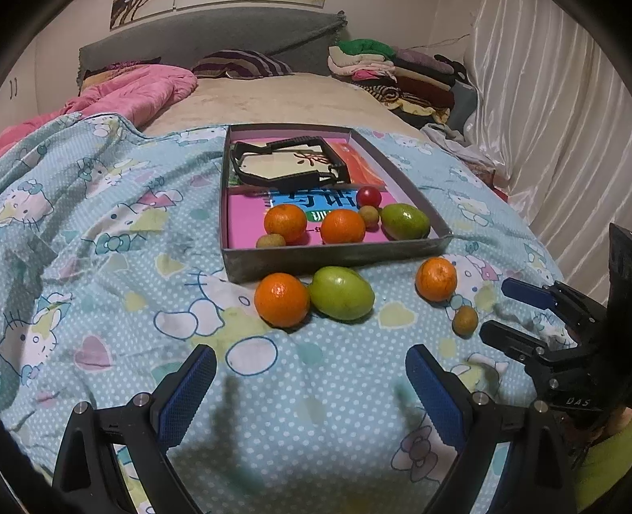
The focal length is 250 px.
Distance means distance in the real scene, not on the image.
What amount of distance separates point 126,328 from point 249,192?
195mm

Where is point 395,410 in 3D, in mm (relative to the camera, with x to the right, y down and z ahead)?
(53, 99, 131)

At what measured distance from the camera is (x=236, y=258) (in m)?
0.173

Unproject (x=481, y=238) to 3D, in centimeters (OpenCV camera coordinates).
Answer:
(22.4, -2.9, 27.8)

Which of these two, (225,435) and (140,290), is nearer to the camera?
(225,435)

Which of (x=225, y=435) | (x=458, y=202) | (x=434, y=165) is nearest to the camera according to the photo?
(x=225, y=435)

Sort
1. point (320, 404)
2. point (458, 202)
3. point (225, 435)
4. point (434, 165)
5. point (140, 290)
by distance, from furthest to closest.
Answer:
point (434, 165) → point (458, 202) → point (140, 290) → point (320, 404) → point (225, 435)

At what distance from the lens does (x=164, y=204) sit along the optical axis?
22.1 cm

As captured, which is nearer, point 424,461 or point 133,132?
point 424,461

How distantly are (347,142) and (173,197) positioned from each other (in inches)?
12.69

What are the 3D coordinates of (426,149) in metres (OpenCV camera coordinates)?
(0.264, -0.262, 0.510)

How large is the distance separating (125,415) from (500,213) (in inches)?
20.86

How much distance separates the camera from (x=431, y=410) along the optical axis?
0.249 feet

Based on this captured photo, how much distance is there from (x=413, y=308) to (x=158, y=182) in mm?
304

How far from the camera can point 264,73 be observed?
1.105m

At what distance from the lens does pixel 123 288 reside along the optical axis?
141 mm

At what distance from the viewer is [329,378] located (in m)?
0.148

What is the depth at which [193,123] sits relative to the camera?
0.440 meters

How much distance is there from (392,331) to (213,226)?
187 millimetres

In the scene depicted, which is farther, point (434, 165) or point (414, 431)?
point (434, 165)

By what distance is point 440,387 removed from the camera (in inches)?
2.86

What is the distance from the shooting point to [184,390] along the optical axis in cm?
7.2

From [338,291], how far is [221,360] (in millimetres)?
93
